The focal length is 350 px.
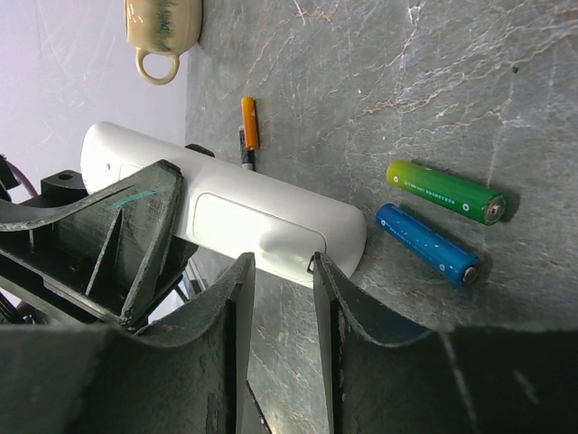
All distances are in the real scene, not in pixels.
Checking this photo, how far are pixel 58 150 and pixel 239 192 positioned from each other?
54.9 centimetres

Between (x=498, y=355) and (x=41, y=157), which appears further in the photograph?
(x=41, y=157)

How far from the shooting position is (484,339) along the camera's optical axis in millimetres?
34

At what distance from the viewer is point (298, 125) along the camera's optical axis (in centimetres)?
21.9

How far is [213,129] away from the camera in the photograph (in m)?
0.410

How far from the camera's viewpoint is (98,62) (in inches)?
21.58

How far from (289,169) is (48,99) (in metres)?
0.503

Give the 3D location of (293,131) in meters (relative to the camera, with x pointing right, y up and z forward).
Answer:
(0.004, 0.054, 0.224)

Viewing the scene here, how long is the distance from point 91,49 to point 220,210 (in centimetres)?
53.6

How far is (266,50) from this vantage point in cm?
26.0

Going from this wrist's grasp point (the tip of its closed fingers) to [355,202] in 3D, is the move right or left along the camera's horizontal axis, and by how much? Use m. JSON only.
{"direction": "right", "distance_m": 0.035}

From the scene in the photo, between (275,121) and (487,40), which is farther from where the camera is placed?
(275,121)

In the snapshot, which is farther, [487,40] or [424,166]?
[424,166]

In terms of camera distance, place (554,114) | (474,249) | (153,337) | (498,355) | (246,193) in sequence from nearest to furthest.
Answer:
(498,355)
(153,337)
(554,114)
(474,249)
(246,193)

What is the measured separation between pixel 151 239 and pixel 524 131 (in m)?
0.148

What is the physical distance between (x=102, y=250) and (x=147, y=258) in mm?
25

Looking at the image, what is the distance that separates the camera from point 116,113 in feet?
1.904

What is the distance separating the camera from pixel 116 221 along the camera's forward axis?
16.2cm

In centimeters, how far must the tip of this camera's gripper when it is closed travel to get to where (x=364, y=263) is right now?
4.0

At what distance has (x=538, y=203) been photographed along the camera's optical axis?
0.094 metres

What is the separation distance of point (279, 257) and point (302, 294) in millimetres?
75

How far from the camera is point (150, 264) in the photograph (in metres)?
0.163

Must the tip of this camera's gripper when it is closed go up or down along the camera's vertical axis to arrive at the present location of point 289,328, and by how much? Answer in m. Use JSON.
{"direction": "down", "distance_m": 0.057}

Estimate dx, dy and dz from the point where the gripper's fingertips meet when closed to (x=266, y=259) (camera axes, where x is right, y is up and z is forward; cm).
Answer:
(-0.7, 0.0, 0.7)

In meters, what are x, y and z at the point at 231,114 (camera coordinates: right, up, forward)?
(-0.055, 0.101, 0.345)

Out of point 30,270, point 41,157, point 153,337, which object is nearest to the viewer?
point 153,337

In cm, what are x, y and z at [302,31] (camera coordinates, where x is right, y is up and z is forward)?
(0.9, 11.2, 21.1)
